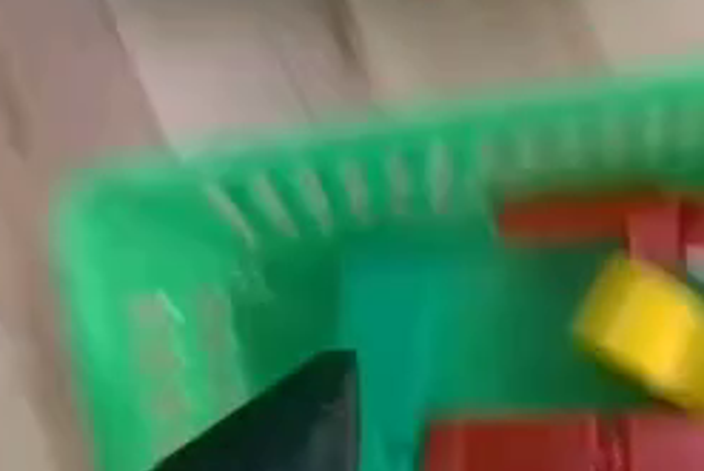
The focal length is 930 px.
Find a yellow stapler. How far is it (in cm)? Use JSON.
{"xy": [656, 332], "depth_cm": 17.1}
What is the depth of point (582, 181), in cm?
17.2
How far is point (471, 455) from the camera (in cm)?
17.4
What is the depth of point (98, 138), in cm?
18.2
